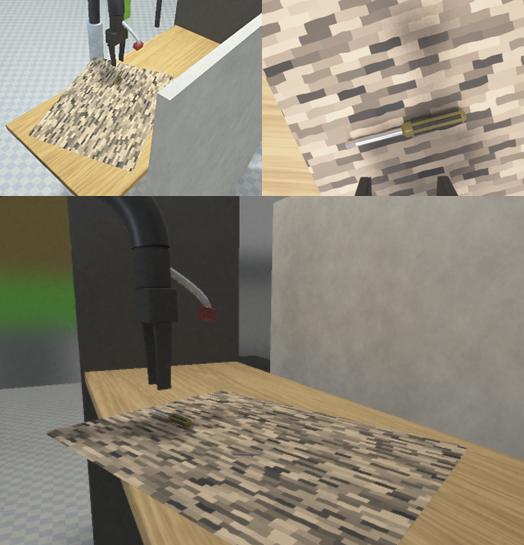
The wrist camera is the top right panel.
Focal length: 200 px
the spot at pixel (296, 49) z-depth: 17.5 cm
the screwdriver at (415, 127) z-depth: 18.2 cm
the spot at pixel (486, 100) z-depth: 19.1 cm
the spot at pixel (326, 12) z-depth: 16.8 cm
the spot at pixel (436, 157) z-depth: 20.6 cm
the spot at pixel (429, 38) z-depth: 17.5 cm
